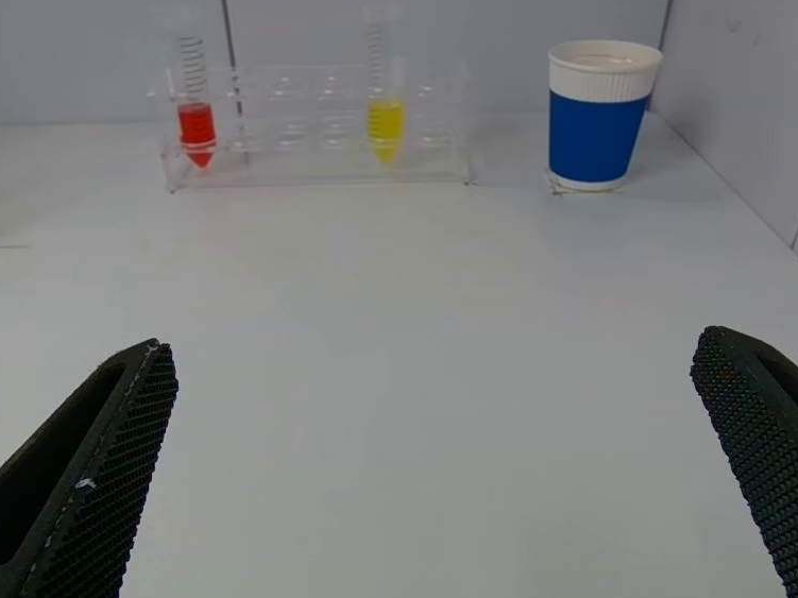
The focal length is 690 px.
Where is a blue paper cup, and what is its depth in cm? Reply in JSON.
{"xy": [605, 70], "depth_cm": 45.6}
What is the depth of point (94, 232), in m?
0.49
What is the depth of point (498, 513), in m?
0.28
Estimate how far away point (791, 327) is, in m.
0.38
